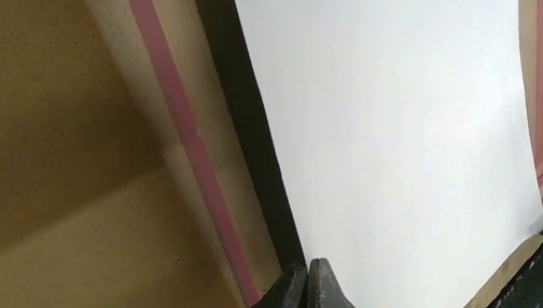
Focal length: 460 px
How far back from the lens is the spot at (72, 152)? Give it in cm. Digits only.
17.0

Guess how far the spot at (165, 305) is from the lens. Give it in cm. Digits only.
20.2

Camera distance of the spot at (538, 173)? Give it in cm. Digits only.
40.2

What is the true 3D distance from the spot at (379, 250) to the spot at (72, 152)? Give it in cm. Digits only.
18.9

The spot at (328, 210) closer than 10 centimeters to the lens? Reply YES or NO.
NO.

